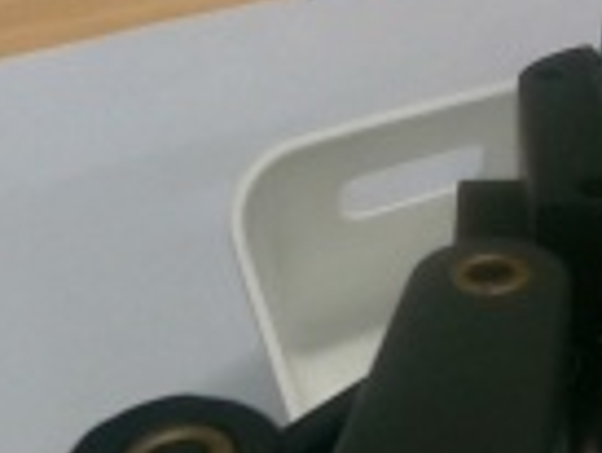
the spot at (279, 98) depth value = 34 cm
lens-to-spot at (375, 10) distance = 36 cm
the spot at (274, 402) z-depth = 29 cm
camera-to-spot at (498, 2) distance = 35 cm
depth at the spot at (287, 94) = 34 cm
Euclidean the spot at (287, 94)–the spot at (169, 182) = 5 cm
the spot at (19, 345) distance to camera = 31 cm
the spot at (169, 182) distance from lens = 33 cm
